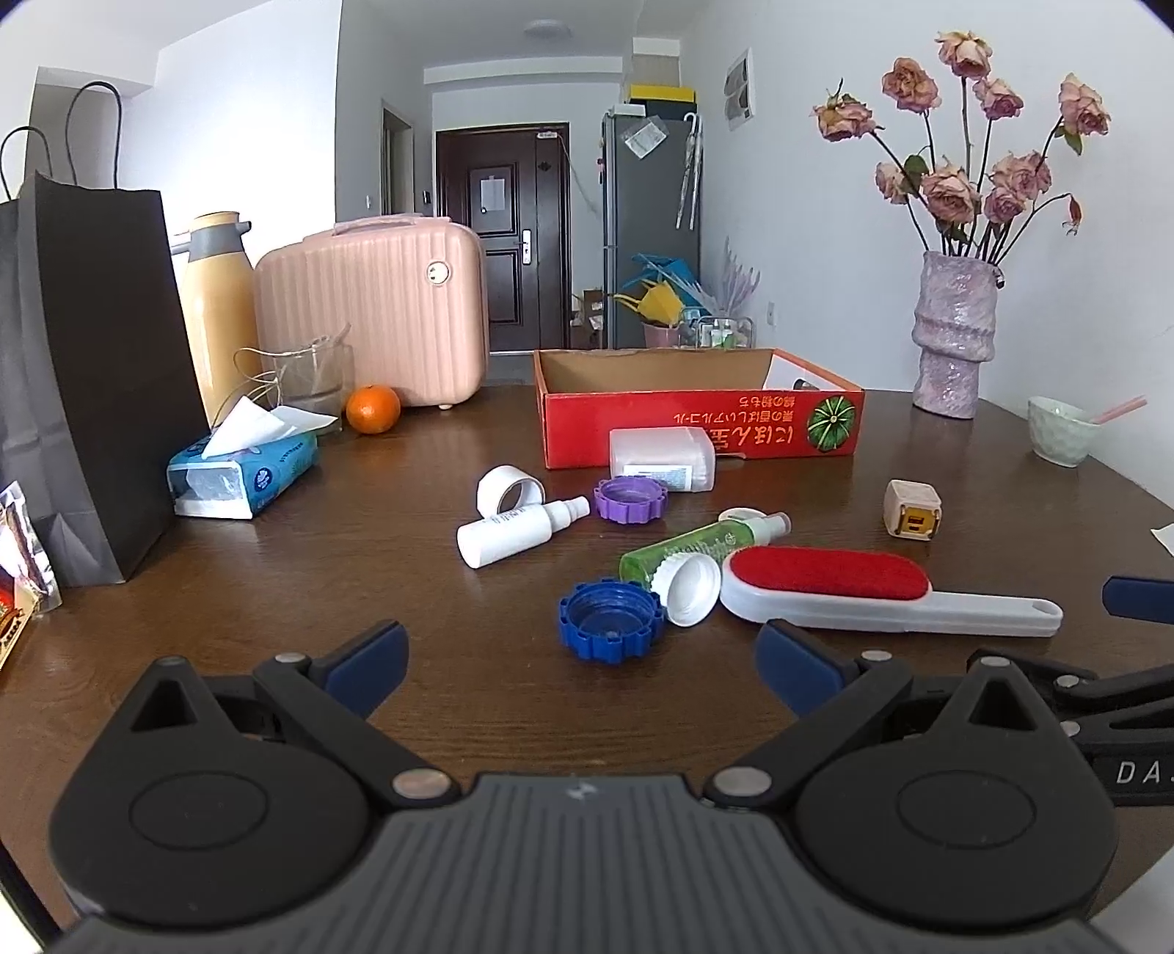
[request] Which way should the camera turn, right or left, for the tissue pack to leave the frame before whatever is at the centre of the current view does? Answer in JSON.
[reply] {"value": "right"}
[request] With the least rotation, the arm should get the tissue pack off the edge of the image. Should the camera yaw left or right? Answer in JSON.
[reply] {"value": "right"}
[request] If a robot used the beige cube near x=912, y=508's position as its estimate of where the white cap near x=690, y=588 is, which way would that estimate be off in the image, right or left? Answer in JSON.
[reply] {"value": "right"}
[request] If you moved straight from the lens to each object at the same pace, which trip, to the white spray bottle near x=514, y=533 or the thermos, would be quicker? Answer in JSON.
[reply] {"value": "the white spray bottle"}
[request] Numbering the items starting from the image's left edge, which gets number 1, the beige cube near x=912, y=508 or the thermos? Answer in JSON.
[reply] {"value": "the thermos"}
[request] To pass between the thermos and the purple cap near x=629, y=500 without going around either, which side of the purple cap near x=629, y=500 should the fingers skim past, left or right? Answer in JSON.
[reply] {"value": "left"}
